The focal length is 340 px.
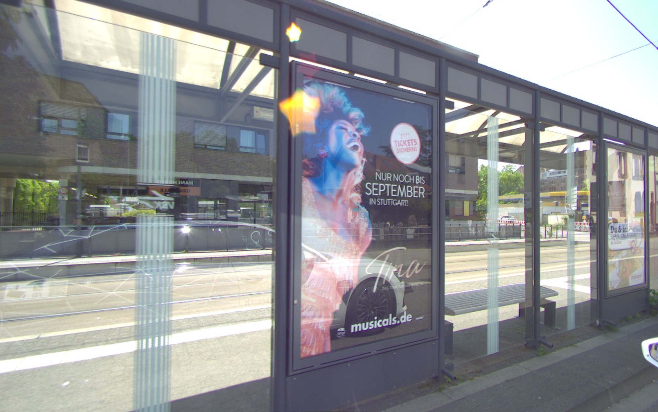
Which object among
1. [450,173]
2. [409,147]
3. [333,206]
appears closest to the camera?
[333,206]

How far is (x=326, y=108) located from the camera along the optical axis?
2245 millimetres

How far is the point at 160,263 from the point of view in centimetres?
966

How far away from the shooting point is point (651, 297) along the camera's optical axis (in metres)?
4.64

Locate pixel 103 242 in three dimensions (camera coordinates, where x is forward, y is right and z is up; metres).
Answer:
(10.92, -7.37, -1.06)

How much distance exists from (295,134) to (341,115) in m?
0.37

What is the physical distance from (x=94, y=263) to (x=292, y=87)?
942 centimetres

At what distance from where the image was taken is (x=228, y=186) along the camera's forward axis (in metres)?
22.3

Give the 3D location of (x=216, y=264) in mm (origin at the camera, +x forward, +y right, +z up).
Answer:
(10428, -3562, -1657)

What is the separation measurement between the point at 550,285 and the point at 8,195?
39.0 meters

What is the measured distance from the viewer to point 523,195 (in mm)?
3481

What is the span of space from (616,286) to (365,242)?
407cm

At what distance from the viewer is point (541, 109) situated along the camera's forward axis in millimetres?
3516

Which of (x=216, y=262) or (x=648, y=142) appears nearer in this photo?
(x=648, y=142)

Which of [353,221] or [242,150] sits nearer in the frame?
[353,221]

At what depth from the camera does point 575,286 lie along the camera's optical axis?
6.13 meters

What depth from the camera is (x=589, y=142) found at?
13.6 ft

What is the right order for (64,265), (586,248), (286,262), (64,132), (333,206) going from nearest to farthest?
(64,132), (333,206), (586,248), (64,265), (286,262)

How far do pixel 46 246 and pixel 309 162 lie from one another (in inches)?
465

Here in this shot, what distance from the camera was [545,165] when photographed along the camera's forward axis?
6.79m

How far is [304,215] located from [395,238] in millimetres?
738

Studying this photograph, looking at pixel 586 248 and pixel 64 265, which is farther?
pixel 64 265

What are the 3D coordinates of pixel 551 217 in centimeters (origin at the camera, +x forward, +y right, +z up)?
(4949, 3230, -127)
